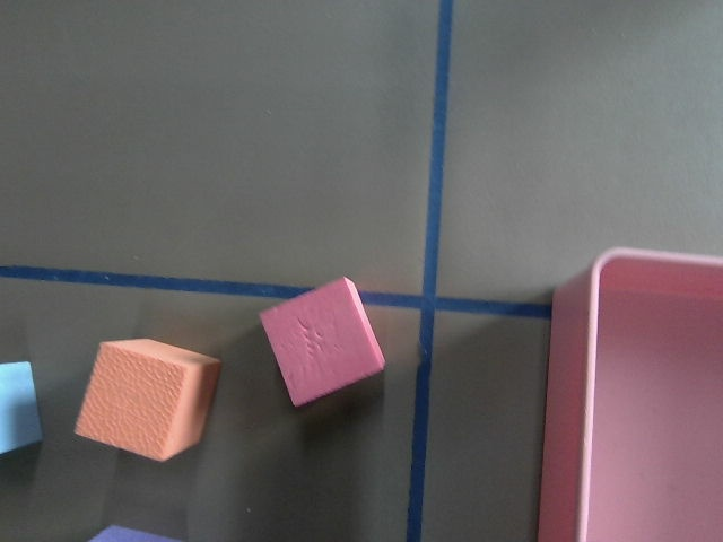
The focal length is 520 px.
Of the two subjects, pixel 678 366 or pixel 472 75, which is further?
pixel 472 75

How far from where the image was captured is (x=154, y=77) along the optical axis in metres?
0.414

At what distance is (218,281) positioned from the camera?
39.5 cm

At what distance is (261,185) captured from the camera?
0.399 metres

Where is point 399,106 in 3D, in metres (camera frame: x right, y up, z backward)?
(0.028, 0.123, -0.396)

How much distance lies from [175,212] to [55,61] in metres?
0.164

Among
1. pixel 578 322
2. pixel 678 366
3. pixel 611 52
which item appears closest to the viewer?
pixel 578 322

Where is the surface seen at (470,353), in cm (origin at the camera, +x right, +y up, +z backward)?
(7.7, -6.1, -37.5)

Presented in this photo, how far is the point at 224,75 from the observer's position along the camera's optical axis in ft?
1.342

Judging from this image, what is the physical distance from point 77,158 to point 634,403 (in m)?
0.455

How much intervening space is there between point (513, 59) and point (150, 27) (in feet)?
0.939

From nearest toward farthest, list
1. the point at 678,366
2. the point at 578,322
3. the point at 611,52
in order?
1. the point at 578,322
2. the point at 678,366
3. the point at 611,52

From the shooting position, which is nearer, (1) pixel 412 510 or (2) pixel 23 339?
(1) pixel 412 510

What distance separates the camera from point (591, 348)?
0.890 feet

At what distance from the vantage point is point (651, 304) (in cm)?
36.7

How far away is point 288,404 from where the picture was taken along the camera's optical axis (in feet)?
1.254

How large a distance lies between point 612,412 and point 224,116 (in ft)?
1.177

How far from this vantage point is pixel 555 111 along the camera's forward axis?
1.268 ft

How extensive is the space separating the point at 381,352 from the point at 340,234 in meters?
0.093

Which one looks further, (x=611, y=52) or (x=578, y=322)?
(x=611, y=52)

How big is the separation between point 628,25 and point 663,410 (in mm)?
281

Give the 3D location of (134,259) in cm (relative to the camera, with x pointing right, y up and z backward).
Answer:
(-17.5, 0.8, -40.2)

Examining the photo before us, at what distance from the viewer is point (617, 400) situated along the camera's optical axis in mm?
362
